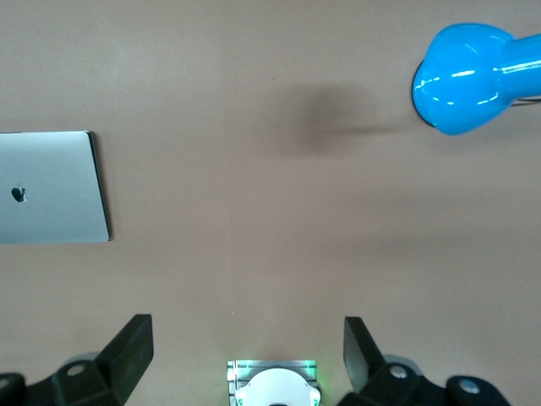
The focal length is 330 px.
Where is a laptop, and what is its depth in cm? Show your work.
Position in the image: (51, 196)
Opposite edges: (53, 132), (55, 242)
Size in pixels = sqrt((55 - 53)**2 + (242 - 132)**2) = 110 px
Physical size ~ 21.2 cm
Distance from the camera = focal length * physical size / size in pixels = 330 * 21.2 / 110 = 63.6 cm
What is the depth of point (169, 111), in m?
0.577
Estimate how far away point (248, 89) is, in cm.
56.8
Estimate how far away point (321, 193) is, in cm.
61.6
